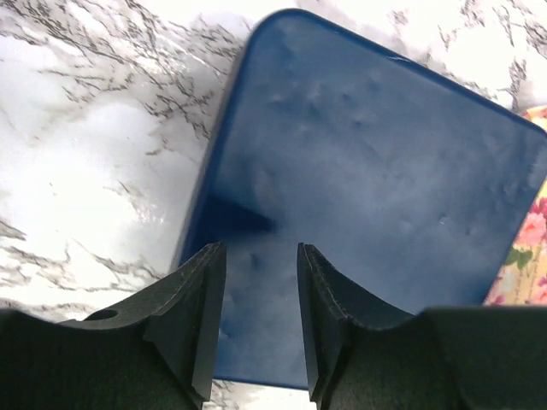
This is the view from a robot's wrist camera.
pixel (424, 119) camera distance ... 0.172 meters
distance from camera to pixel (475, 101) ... 0.176 meters
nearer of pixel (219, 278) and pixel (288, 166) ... Pixel (219, 278)
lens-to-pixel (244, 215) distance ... 0.164 meters
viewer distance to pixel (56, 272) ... 0.206 meters
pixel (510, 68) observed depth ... 0.238 meters
